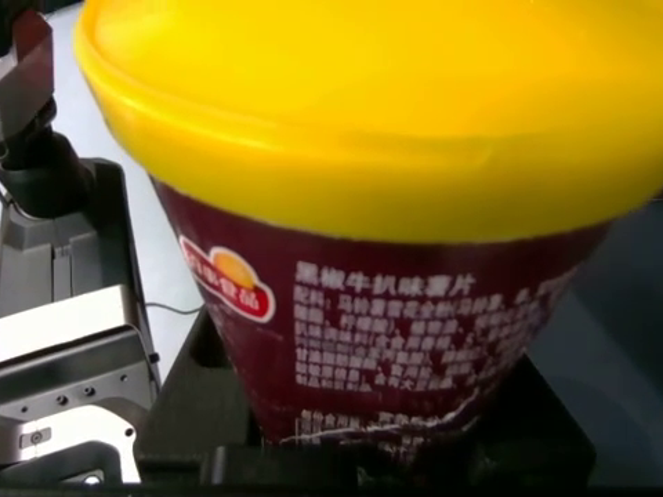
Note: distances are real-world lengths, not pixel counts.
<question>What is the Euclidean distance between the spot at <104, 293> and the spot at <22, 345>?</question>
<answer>about 86 millimetres</answer>
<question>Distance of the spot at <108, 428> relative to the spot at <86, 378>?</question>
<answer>about 87 millimetres</answer>
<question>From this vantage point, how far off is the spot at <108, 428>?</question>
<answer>about 355 millimetres</answer>
